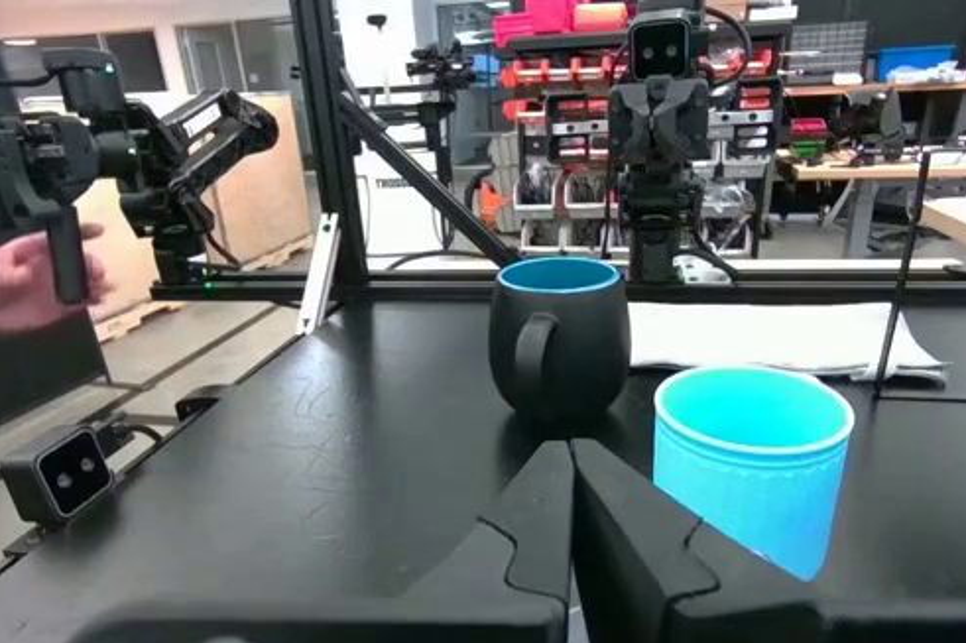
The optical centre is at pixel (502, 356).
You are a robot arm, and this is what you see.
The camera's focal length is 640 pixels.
Query: Tell me the coordinates of the light-blue cup in the camera's frame of reference, where the axes are x right, y up, z backward, in mm.
Result: (130, -35, -330)
Query: In the camera's frame, with x right, y up, z backward, what is the (x, y, z) position of the navy mug in mm?
Result: (39, 10, -422)
